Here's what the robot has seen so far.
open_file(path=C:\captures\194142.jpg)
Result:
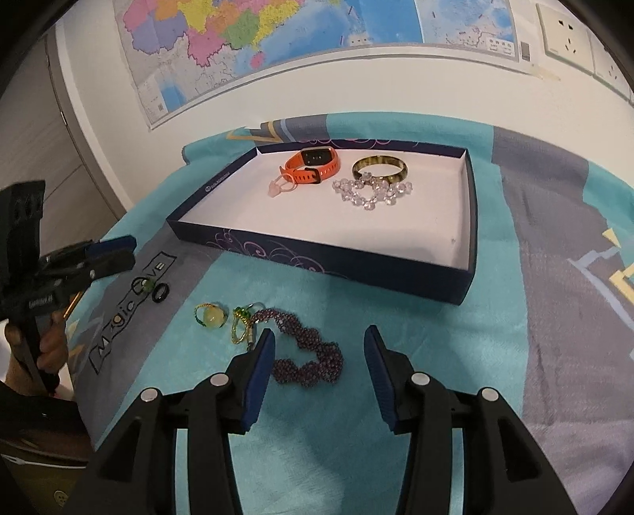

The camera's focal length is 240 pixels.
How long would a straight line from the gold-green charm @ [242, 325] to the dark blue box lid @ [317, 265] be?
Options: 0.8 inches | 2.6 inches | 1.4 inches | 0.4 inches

2.6 inches

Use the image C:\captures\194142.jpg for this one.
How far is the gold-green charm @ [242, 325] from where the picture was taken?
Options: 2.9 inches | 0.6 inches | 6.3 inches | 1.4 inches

6.3 inches

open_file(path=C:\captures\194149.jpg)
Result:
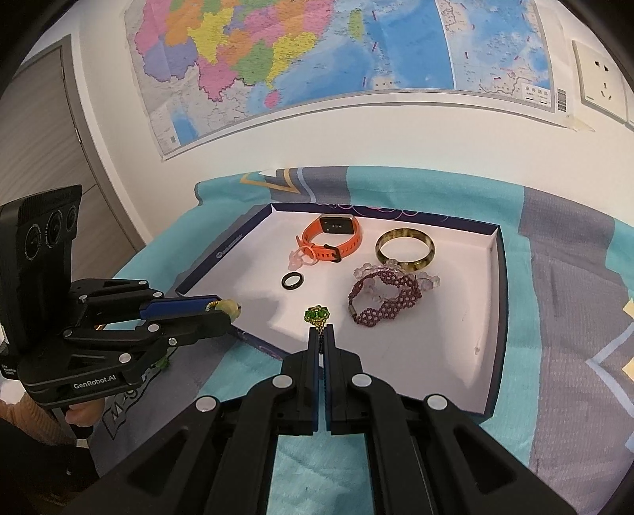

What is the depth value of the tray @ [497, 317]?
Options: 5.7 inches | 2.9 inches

5.7 inches

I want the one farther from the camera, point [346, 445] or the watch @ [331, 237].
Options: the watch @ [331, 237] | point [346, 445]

the watch @ [331, 237]

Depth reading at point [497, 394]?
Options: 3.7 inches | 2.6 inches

3.7 inches

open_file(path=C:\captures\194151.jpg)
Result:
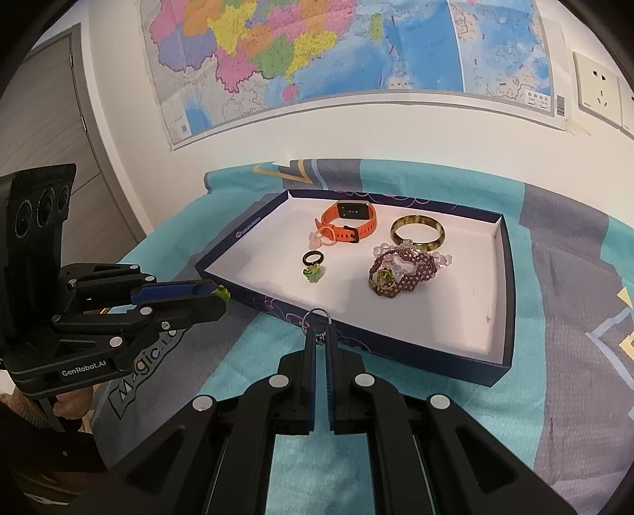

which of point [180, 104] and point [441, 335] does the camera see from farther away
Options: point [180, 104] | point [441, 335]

point [180, 104]

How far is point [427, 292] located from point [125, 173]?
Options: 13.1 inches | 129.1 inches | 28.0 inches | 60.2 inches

60.2 inches

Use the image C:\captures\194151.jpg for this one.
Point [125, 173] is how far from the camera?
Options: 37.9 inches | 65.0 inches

37.9 inches

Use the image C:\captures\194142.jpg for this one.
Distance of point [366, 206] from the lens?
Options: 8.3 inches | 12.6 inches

8.3 inches

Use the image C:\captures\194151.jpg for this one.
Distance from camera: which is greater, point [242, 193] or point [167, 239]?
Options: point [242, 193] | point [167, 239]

point [242, 193]

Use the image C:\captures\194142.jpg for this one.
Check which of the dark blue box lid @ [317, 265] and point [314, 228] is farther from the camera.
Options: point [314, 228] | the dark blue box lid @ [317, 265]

point [314, 228]

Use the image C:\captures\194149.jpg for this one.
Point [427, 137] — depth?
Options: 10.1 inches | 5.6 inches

10.1 inches

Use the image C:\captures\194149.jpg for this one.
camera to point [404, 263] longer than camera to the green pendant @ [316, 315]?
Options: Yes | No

Yes

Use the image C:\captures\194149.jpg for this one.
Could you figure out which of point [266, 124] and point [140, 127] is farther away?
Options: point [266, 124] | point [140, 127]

point [140, 127]

